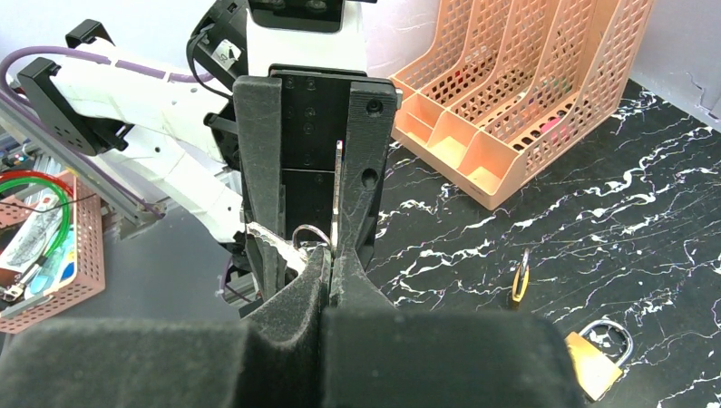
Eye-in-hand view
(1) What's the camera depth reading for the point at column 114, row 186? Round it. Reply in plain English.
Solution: The estimated depth of the point at column 114, row 186 from the camera is 0.78 m.
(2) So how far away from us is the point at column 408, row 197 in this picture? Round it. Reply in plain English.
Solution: The point at column 408, row 197 sits 0.71 m from the camera.
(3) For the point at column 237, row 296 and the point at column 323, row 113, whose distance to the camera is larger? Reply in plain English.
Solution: Of the two, the point at column 237, row 296 and the point at column 323, row 113, the farther is the point at column 237, row 296.
